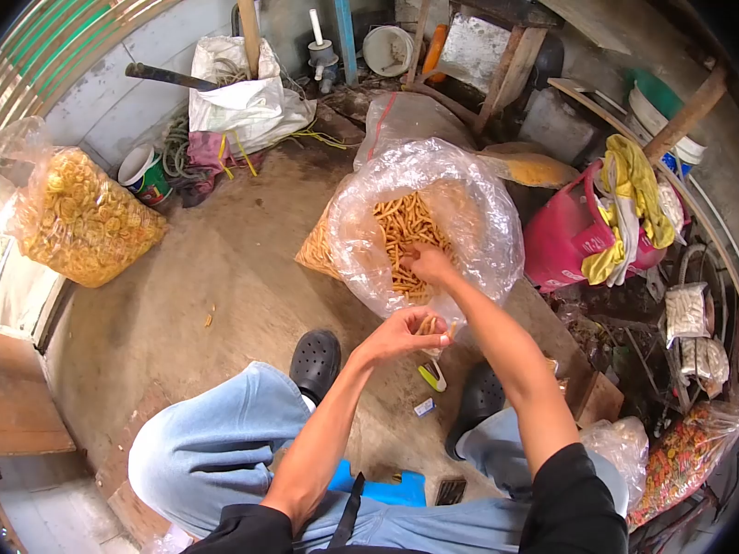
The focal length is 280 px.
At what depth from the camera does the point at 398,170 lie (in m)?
0.469

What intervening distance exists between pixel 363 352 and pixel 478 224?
0.331m

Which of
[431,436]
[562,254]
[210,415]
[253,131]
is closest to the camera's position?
[210,415]

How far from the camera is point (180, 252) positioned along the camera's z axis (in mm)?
794

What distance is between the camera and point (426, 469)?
619 millimetres

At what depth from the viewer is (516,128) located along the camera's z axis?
1.057 meters

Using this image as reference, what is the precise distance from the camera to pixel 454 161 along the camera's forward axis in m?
0.463

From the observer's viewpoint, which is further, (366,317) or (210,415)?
(366,317)

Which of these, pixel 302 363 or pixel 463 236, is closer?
pixel 463 236

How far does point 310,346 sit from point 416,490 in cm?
44.4

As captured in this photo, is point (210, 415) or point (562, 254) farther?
point (562, 254)

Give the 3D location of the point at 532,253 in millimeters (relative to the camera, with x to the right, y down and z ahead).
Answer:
(442, -68, 674)

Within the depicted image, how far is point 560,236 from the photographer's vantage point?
0.528 meters

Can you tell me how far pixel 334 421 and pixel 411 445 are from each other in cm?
41.0

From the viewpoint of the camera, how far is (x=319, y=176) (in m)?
0.858

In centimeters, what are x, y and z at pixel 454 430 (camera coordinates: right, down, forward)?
(21.8, 38.5, 61.6)

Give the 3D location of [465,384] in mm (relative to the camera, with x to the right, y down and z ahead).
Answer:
(251, 274, 665)

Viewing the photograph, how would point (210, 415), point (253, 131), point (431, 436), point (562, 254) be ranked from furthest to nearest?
point (253, 131) → point (431, 436) → point (562, 254) → point (210, 415)

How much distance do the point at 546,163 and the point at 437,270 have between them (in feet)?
1.409

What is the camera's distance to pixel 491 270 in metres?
0.523

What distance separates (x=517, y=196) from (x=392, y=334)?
2.050 ft

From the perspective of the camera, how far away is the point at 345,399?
1.212 ft

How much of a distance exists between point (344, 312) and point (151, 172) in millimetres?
841
